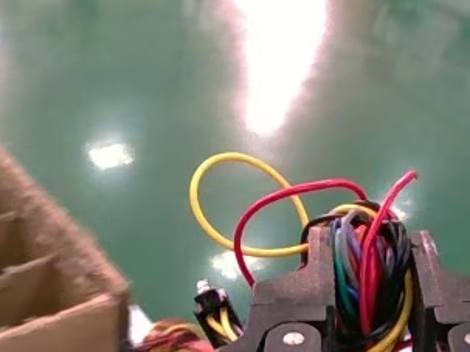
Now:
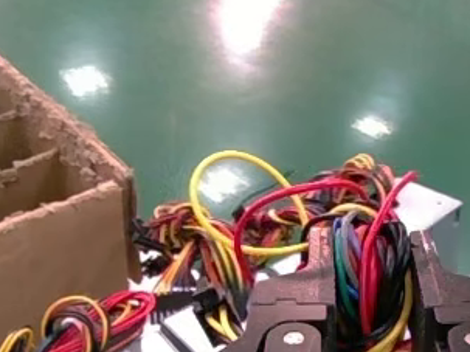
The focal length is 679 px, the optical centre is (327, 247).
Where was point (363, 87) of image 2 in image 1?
[381, 178]
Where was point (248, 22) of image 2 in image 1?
[271, 110]
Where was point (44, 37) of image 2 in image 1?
[71, 119]
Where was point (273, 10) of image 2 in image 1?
[295, 99]
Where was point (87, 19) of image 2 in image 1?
[113, 102]
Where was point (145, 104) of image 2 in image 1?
[162, 187]
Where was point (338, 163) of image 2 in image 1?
hidden
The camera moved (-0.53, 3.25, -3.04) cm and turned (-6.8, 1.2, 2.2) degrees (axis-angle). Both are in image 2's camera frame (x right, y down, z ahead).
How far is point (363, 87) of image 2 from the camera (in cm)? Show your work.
In image 1: (381, 178)
Lens distortion: small
Corrected for the turn = (381, 178) rotated by (6.8, -1.2, -2.2) degrees = (363, 94)
Disparity in y = 94 - 87 = 7 px, too small to triangulate
Estimated depth ≈ 298.3 cm
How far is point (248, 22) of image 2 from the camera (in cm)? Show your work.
In image 1: (271, 110)
Lens distortion: small
Corrected for the turn = (271, 110) rotated by (6.8, -1.2, -2.2) degrees = (248, 26)
Disparity in y = 26 - 22 = 4 px, too small to triangulate
Estimated depth ≈ 318.3 cm
